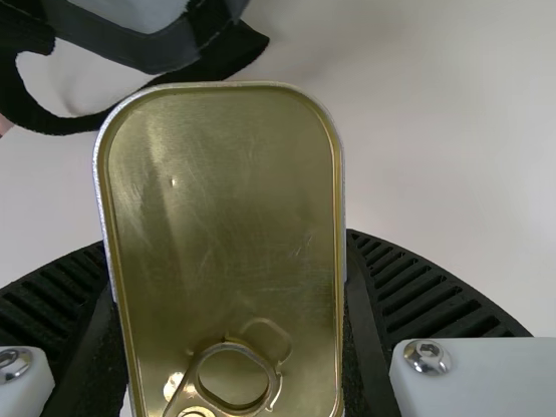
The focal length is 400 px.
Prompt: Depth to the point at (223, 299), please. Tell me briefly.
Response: The camera is 91 mm from the point at (223, 299).

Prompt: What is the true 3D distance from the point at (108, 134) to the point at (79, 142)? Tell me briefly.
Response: Just about 200 mm.

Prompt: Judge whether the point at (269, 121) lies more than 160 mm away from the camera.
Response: No.

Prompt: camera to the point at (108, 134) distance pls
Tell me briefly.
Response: Estimated at 84 mm.

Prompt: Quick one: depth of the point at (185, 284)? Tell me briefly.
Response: Its depth is about 89 mm.

